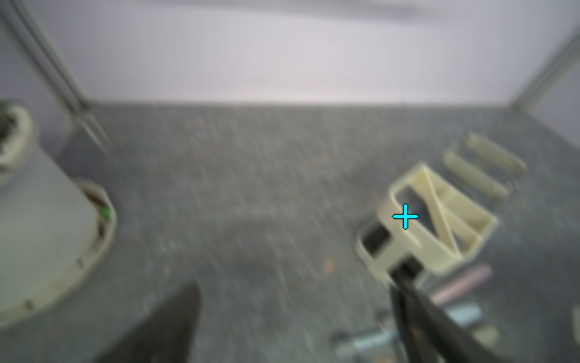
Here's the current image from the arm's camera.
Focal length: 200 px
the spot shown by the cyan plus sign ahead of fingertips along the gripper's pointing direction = 0.09 meters.
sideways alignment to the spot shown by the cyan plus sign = 0.11 meters to the right.
